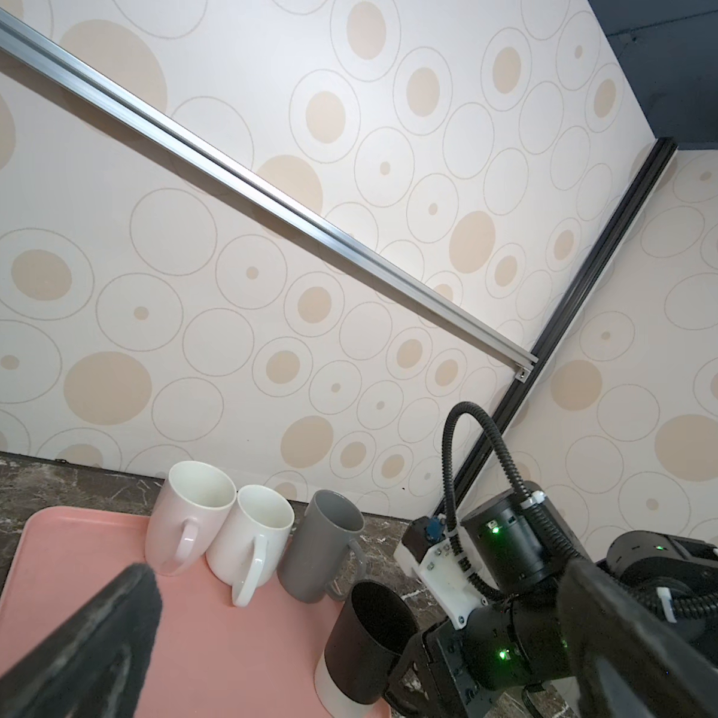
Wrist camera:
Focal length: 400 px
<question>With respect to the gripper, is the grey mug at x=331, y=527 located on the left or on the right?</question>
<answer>Left.</answer>
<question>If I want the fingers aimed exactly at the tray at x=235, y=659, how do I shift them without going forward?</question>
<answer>Left 122 millimetres, then down 360 millimetres.</answer>
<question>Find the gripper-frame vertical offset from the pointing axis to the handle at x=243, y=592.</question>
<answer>Down 332 millimetres.</answer>
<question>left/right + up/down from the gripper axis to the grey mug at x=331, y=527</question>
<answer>Left 27 millimetres, then down 322 millimetres.</answer>
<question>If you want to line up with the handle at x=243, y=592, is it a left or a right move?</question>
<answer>Left.</answer>
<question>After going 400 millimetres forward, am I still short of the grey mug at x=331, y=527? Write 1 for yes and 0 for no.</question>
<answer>0</answer>
